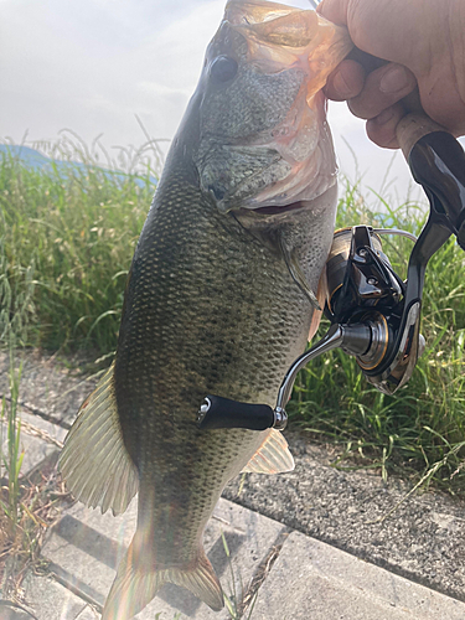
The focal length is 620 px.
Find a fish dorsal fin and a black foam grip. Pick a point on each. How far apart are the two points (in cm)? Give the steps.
Fish dorsal fin: at (99, 453), depth ≈ 39.6 cm
Black foam grip: at (236, 414), depth ≈ 32.4 cm
Offset across the image ≈ 9.4 cm
Depth offset = 39.6 - 32.4 = 7.2 cm
Distance = √(offset across the image² + depth offset²) = √(9.4² + 7.2²) = 11.8 cm
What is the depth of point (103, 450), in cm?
39.7
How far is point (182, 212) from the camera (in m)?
0.378
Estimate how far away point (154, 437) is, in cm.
38.6
